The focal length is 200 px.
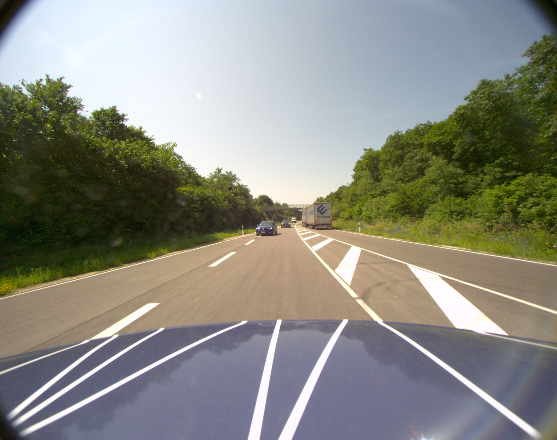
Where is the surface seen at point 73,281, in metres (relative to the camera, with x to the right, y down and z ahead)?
(-6.92, 2.01, 6.57)

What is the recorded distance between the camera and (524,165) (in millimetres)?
19858

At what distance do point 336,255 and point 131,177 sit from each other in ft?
46.9

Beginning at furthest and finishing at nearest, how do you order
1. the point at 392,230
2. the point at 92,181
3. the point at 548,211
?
the point at 392,230 → the point at 92,181 → the point at 548,211

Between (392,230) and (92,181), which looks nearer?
(92,181)

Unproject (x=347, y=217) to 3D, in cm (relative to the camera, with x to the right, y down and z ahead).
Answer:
(1337, -84, 3856)

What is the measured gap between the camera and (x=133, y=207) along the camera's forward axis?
14.1 m

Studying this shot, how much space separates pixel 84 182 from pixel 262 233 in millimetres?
12870

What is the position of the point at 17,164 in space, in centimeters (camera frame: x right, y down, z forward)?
(-1243, -273, 928)

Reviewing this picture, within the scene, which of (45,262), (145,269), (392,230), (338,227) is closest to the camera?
(145,269)

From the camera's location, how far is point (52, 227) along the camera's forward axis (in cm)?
954

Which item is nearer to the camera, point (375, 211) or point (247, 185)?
point (375, 211)

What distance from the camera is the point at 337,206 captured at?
147 ft

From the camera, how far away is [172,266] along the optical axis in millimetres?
7788

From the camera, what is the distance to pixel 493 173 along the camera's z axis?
20.8 meters

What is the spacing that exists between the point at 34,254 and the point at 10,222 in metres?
1.55

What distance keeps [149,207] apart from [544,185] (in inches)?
949

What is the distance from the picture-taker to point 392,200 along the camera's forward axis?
25058 mm

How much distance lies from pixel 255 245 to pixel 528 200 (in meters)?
16.3

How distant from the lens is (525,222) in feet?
36.3

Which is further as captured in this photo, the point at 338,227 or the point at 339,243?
the point at 338,227

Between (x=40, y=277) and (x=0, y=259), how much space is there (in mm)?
3533

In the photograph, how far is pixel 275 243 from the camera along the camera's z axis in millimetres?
14031
